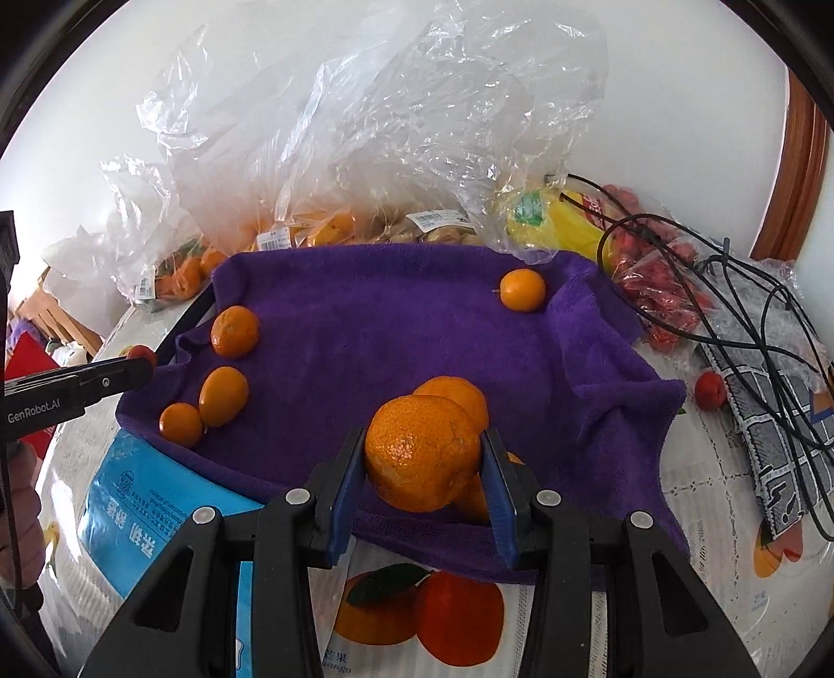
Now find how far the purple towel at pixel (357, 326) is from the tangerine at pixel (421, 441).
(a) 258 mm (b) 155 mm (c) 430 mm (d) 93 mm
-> (b)
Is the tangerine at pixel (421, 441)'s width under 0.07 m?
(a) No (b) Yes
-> (b)
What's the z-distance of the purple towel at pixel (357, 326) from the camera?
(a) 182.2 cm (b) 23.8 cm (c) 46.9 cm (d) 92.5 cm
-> (b)
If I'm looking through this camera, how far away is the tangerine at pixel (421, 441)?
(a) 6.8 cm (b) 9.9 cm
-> (b)
